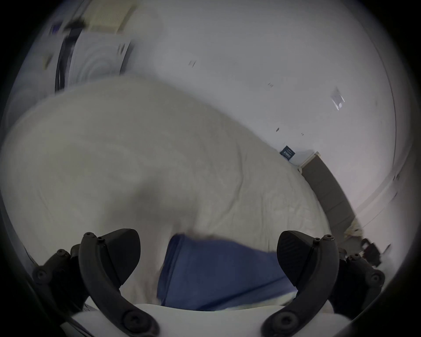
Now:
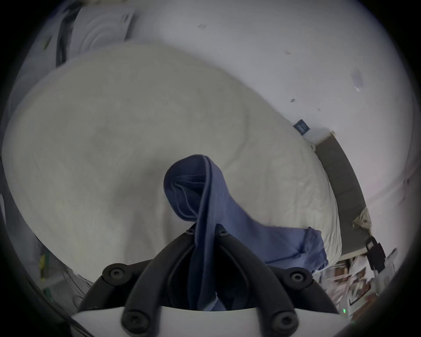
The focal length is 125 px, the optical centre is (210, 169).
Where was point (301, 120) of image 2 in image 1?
[287, 147]
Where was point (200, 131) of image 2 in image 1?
[205, 178]
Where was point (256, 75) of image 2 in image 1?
[244, 109]
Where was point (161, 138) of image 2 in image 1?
[174, 189]
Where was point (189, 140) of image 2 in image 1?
[197, 188]
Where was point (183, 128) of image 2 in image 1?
[190, 177]
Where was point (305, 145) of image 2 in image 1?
[292, 170]
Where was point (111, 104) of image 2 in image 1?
[120, 151]
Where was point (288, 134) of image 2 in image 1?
[276, 163]
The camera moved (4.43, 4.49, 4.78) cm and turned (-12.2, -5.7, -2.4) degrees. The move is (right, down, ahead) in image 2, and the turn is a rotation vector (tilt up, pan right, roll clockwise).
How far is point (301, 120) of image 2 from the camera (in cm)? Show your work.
In image 1: (287, 147)
Lens distortion: too large to triangulate
Depth: about 97.9 cm
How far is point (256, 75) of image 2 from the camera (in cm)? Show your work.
In image 1: (244, 109)
Lens distortion: too large to triangulate
Depth: about 78.0 cm
